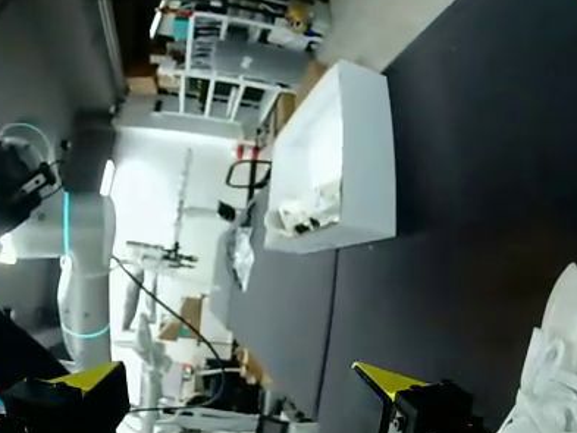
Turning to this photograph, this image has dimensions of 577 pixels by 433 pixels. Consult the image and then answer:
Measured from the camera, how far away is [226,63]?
10.251 feet

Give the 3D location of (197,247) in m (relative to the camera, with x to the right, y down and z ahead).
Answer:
(-1.357, 0.450, 4.500)

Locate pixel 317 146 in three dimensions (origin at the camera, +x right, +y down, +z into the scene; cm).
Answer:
(7.6, -17.8, 77.3)

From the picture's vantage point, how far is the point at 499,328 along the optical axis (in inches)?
9.57

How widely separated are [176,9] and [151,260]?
263.8cm

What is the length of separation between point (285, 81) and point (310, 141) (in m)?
3.005

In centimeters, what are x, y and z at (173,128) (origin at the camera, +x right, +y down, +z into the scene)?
(-182.8, -150.2, 476.1)

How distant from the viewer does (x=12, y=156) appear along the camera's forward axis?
0.200m

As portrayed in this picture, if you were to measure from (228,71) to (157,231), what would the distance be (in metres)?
2.586

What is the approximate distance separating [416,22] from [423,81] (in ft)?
5.387

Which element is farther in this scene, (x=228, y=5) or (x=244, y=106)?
(x=244, y=106)

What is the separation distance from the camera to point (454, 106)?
349 mm

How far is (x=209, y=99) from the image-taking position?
14.704 feet

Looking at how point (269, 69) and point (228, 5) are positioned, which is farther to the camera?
point (269, 69)

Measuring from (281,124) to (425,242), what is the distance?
2.539 m

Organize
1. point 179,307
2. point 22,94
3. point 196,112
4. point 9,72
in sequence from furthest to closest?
point 196,112 > point 179,307 > point 22,94 > point 9,72

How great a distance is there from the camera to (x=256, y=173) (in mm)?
5466

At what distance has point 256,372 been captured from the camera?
267.3 centimetres

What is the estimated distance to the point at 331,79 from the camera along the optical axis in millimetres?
525

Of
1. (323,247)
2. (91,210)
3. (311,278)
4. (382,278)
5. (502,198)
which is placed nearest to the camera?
(502,198)

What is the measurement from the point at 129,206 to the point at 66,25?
2.951 m

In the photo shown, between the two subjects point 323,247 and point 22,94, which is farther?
point 22,94

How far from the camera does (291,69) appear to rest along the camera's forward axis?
329.5cm
